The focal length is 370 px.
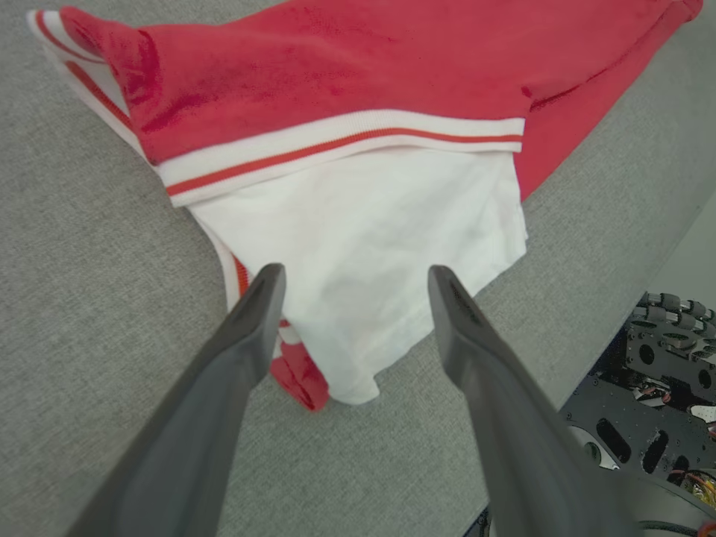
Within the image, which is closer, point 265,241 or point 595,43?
point 265,241

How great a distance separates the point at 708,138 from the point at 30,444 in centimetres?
47.7

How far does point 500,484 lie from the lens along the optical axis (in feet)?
0.213

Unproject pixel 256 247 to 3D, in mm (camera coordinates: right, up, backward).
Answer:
(-39, 8, -139)

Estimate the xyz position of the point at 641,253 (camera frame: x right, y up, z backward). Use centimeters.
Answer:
(18.7, 1.0, -24.3)

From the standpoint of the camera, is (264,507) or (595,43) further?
(595,43)

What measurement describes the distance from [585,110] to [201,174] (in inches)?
9.18

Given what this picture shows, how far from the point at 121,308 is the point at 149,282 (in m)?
0.014

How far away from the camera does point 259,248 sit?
13.9cm

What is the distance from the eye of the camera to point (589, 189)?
22.9 cm

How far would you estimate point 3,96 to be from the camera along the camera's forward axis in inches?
5.32

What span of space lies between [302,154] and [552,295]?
0.156 m

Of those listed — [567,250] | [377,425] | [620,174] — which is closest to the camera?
[377,425]

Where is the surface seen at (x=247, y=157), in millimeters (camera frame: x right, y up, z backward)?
(-44, 44, -141)

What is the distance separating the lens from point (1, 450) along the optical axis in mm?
115

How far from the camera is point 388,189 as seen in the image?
16.0 cm

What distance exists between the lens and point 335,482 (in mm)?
152

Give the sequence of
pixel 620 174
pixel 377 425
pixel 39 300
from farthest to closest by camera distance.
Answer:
pixel 620 174 → pixel 377 425 → pixel 39 300

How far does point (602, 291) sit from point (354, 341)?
0.167 m

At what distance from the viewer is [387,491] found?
16.0cm

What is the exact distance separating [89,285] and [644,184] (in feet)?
1.084

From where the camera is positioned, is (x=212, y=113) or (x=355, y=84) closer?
(x=212, y=113)

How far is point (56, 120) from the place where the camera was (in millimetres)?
139
